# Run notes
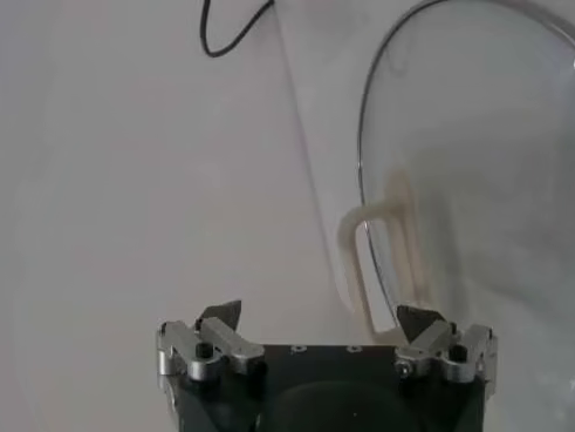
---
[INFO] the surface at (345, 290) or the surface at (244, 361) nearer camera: The surface at (244, 361)
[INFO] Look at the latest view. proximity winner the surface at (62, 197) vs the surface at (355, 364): The surface at (355, 364)
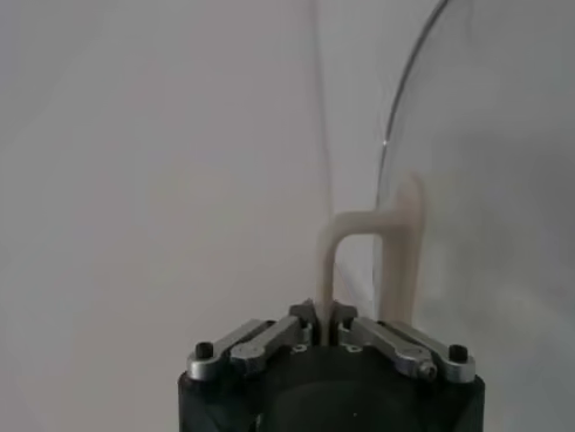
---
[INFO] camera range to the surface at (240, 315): 60.7 centimeters
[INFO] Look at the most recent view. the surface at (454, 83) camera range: 21.5 centimeters
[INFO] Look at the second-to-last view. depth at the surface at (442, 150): 22.4 centimeters
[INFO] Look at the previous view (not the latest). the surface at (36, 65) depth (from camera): 51.9 centimeters
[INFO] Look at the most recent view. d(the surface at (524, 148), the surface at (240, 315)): 50.8 centimeters
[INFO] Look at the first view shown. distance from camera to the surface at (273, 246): 60.0 centimeters
